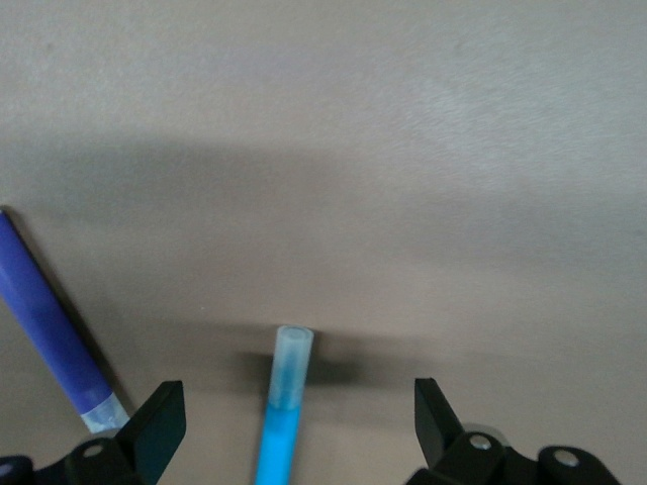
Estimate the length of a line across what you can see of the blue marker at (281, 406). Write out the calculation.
True size ~ 1.6 cm
Edge pixels: (266, 404), (300, 409)
Size in the image = sqrt((300 - 266)**2 + (409 - 404)**2) = 34 px
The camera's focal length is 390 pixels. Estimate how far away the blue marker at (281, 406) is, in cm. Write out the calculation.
Distance = focal length * true size / size in the image = 390 * 1.6 / 34 = 18.4 cm
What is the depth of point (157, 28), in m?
0.148
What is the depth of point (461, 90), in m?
0.153
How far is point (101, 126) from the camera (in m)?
0.156
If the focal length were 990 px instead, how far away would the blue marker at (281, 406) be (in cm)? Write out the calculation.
Distance = focal length * true size / size in the image = 990 * 1.6 / 34 = 46.6 cm
